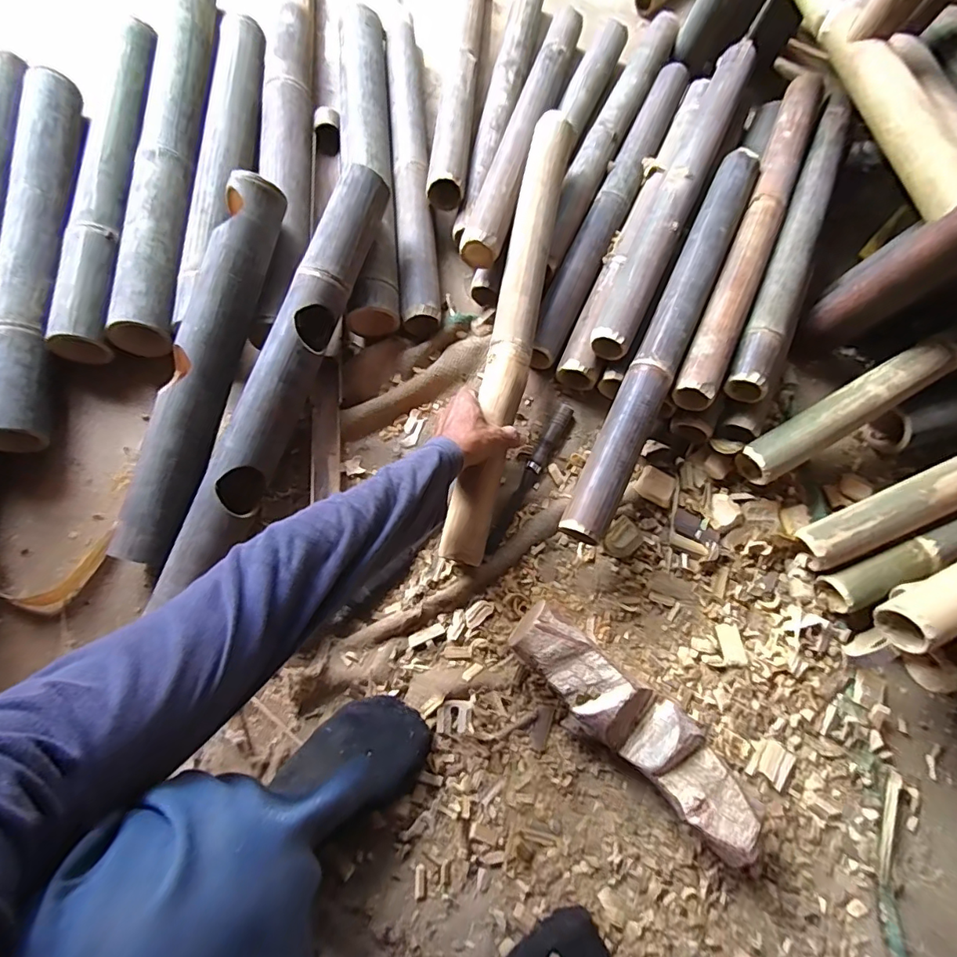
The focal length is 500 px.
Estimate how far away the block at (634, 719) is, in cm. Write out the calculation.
Edge pixels: (521, 618), (758, 837)
True span ≈ 37.1 cm
Span in the image = √((758 - 521)² + (837 - 618)²) = 323 px
Distance from the camera = focal length · true span / span in the image = 500 · 37.1 / 323 = 57.4 cm
